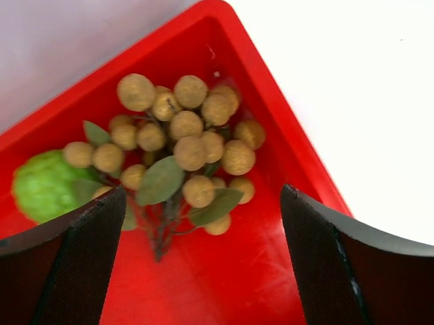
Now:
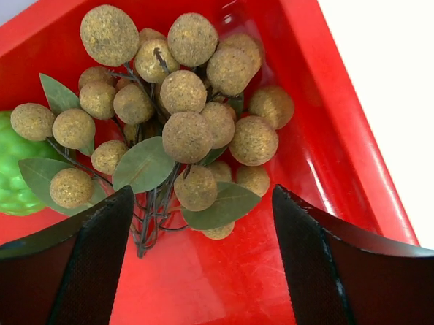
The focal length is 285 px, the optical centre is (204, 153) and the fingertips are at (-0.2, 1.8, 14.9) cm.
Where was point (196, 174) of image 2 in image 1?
[198, 179]
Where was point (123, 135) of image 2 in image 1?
[143, 162]
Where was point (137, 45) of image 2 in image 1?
[154, 97]
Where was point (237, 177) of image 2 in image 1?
[229, 186]
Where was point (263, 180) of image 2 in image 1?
[249, 187]
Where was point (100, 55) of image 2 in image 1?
[131, 105]
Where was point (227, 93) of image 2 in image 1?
[216, 124]
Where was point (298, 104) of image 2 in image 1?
[268, 131]
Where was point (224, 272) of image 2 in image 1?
[226, 268]
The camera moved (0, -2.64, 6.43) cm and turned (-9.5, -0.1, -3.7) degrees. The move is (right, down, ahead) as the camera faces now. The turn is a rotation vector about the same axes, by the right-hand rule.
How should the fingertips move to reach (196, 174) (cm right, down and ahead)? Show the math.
In image 1: (198, 179)
Lens distortion: small
Without the rotation = (198, 179) rotated by (9.5, 0.1, 3.7) degrees = (198, 131)
Shift in y = 131 − 174 = -43 px
Pixels from centre = 131 − 153 = -22 px
Depth = (focal length × move down − pixels from centre × move ahead) / shift = (285 × (-2.64) − (-22) × 6.43) / (-43) = (-752.4 − (-141.46)) / (-43) = -610.94 / (-43) = 14.2 cm
Right of the camera = (x − centre x) × depth / focal length = (196 − 204) × 14.2 / 285 = -0.4 cm
Down from the camera = (y − centre y) × depth / focal length = (174 − 153) × 14.2 / 285 = 1.0 cm
From the fingertips = (right, down, depth) − fingertips = (-0.4, 1.0, 14.2) − (-0.2, 1.8, 14.9) = (-0.2, -0.8, -0.7) cm
Would the fingertips close on that exact spot? maybe
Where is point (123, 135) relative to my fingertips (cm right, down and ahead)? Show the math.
In image 1: (143, 162)
Lens distortion: small
Without the rotation = (143, 162) rotated by (9.5, 0.1, 3.7) degrees = (144, 111)
Shift in y = 111 − 135 = -24 px
Pixels from centre = 111 − 153 = -42 px
Depth = (focal length × move down − pixels from centre × move ahead) / shift = (285 × (-2.64) − (-42) × 6.43) / (-24) = (-752.4 − (-270.06)) / (-24) = -482.34 / (-24) = 20.1 cm
Right of the camera = (x − centre x) × depth / focal length = (123 − 204) × 20.1 / 285 = -5.7 cm
Down from the camera = (y − centre y) × depth / focal length = (135 − 153) × 20.1 / 285 = -1.3 cm
From the fingertips = (right, down, depth) − fingertips = (-5.7, -1.3, 20.1) − (-0.2, 1.8, 14.9) = (-5.5, -3.1, 5.2) cm
Would the fingertips close on that exact spot? no
